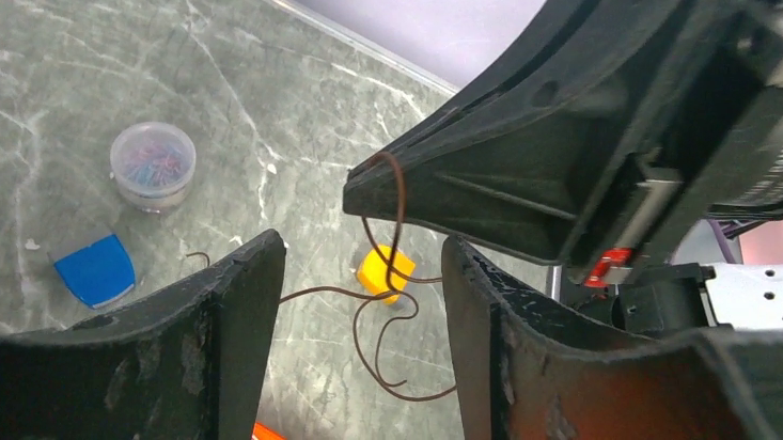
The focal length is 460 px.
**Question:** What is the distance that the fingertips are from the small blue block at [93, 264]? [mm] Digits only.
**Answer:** 272

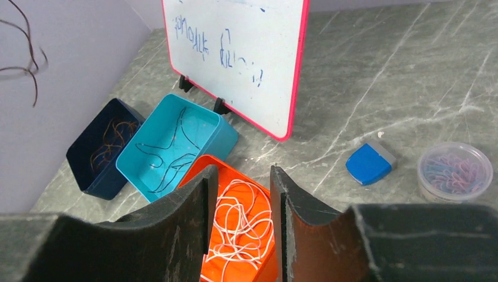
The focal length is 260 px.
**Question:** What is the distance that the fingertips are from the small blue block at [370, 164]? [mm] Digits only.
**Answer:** 228

